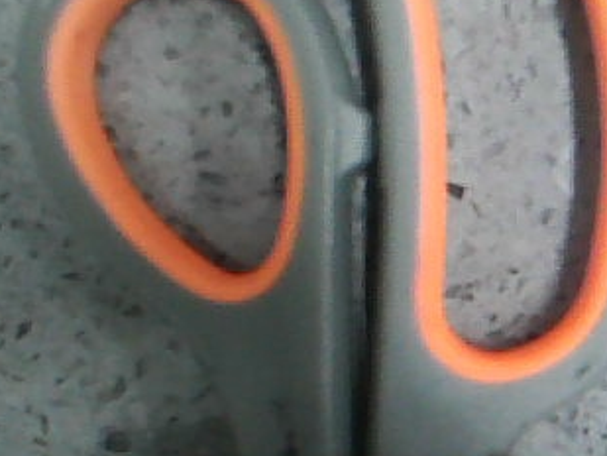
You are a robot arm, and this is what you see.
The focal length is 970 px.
- the spot at (x=193, y=128) depth (from camera): 12.9 cm
- viewer distance to the spot at (x=268, y=319): 11.5 cm
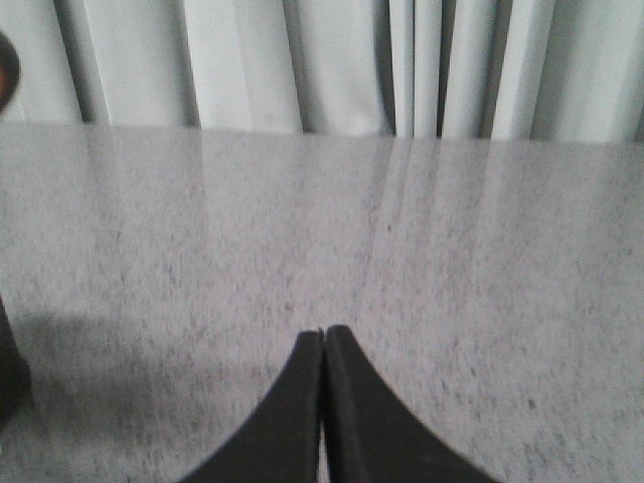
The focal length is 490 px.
- the bucket at (x=9, y=373) depth (from camera): 20.6 cm
- viewer distance to the spot at (x=24, y=351): 23.9 cm
